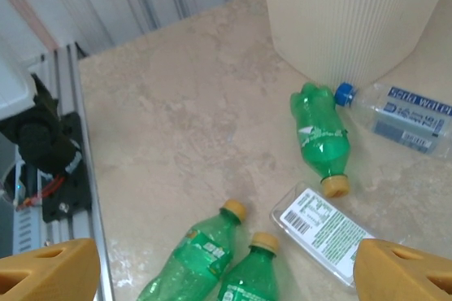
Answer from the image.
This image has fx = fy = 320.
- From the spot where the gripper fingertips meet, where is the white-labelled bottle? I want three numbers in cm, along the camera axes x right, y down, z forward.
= 23.9, -5.1, 28.8
